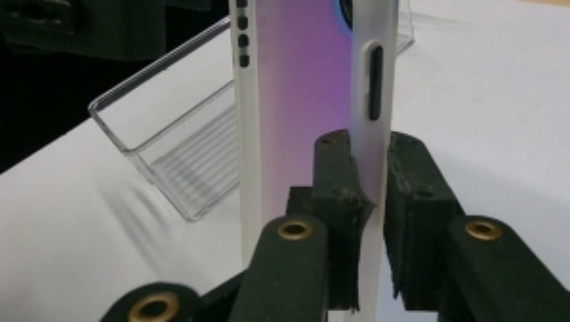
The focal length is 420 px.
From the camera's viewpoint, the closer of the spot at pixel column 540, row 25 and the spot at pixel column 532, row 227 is the spot at pixel column 532, row 227.
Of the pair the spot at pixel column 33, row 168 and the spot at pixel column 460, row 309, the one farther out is the spot at pixel column 33, row 168.
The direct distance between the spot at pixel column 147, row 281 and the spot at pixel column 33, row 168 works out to 237 mm.
